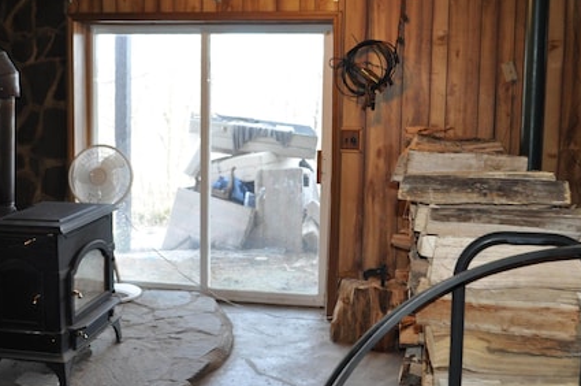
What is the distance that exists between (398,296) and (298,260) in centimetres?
103

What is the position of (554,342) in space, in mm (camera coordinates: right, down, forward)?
(914, 517, 2322)

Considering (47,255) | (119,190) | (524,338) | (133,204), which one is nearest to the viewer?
(524,338)

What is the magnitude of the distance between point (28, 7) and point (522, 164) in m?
3.85

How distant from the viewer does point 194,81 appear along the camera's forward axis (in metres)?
5.08

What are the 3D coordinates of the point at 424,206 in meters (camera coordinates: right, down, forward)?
(0.55, 0.05, 2.70)

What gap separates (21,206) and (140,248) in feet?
3.31

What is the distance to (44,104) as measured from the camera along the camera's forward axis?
505 cm

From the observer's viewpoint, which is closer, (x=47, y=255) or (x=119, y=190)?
(x=47, y=255)

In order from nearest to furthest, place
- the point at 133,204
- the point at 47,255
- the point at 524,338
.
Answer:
the point at 524,338
the point at 47,255
the point at 133,204

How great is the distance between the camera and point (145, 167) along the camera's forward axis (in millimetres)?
5271

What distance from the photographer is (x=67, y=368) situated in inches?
137

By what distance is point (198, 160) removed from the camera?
5.16 metres

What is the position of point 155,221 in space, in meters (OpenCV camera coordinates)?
(-1.12, 0.23, 5.35)

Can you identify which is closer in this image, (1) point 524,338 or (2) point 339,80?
(1) point 524,338

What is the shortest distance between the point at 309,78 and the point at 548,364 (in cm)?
313

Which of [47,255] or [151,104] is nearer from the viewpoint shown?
[47,255]

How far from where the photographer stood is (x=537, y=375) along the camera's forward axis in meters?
2.31

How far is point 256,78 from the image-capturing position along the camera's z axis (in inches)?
198

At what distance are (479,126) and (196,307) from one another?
2468mm

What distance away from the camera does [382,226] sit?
4.90m

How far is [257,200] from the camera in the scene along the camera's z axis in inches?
203

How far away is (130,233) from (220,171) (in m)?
0.96
